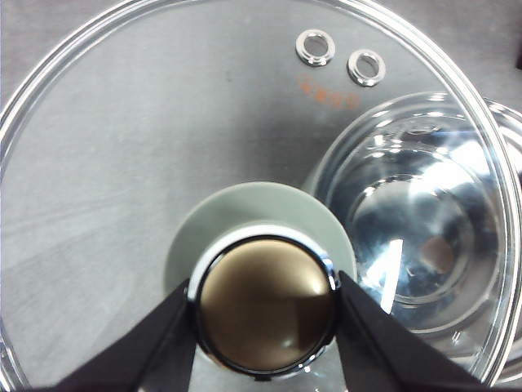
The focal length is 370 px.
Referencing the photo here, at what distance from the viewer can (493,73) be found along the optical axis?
1.602 feet

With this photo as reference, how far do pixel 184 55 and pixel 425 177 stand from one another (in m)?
0.339

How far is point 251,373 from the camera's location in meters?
0.103

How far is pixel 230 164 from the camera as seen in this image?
461mm

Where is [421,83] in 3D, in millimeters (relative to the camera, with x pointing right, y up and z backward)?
(195, 147, -485)

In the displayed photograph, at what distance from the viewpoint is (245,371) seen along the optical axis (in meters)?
0.103

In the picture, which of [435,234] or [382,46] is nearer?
[435,234]

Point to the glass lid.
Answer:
(162, 138)

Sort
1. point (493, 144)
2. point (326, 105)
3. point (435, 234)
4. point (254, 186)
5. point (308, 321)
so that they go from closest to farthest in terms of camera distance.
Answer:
point (308, 321) < point (254, 186) < point (493, 144) < point (435, 234) < point (326, 105)

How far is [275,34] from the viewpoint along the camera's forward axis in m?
0.499

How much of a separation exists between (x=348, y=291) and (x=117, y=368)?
0.064m

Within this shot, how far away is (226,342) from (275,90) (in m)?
0.419

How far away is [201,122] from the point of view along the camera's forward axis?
0.473m

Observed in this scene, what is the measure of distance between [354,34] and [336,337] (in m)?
0.479

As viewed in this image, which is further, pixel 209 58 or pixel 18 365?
pixel 209 58

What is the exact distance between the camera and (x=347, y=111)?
0.477 metres

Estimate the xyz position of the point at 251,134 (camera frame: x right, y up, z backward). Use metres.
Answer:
(-0.026, 0.078, -0.470)

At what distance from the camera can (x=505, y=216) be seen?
16.8 cm
